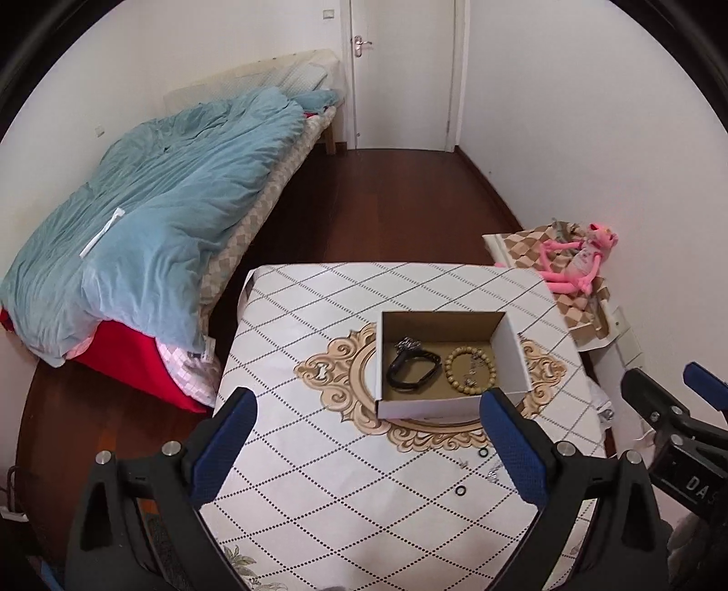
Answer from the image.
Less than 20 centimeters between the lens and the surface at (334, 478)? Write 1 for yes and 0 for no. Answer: 0
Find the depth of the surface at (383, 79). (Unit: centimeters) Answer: 163.7 centimeters
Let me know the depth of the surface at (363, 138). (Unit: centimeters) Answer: 207.9 centimeters
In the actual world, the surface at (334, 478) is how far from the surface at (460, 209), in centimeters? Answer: 154.6 centimeters
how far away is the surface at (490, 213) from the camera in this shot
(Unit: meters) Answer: 1.474 meters
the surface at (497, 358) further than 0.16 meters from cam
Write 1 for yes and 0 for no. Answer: 1
